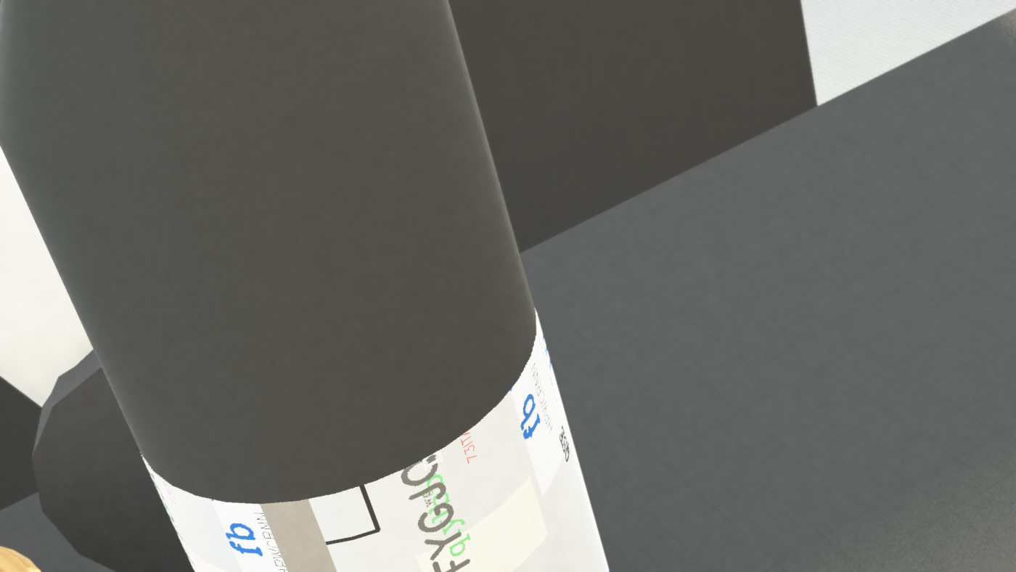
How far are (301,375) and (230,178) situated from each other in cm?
4.2

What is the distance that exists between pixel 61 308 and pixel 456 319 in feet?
0.432

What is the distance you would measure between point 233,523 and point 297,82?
95mm

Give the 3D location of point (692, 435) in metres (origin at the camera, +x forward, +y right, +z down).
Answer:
(0.555, 0.061, 0.050)

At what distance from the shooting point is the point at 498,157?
106.9 cm

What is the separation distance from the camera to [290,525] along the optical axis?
0.321 m

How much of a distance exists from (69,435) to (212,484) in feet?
0.320

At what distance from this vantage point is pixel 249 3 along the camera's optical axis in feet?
0.908

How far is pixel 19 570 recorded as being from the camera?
0.362 meters

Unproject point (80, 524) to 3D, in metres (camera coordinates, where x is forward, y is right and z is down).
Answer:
(0.419, -0.107, 0.060)

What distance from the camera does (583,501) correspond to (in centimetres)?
36.8

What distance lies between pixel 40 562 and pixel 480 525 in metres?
0.300

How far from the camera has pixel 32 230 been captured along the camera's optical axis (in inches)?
15.58

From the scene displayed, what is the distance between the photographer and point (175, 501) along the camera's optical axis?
335 mm

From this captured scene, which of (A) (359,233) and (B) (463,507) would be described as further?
(B) (463,507)

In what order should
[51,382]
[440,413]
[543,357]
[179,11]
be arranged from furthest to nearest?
[51,382] → [543,357] → [440,413] → [179,11]

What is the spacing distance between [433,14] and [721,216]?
0.379 m

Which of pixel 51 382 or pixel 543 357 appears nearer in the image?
pixel 543 357

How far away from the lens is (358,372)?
30.5cm

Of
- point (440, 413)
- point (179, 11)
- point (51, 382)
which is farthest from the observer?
point (51, 382)

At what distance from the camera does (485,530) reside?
0.334m

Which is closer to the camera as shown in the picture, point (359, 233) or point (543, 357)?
point (359, 233)

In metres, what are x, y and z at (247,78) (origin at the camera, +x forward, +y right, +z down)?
(0.276, -0.043, -0.034)
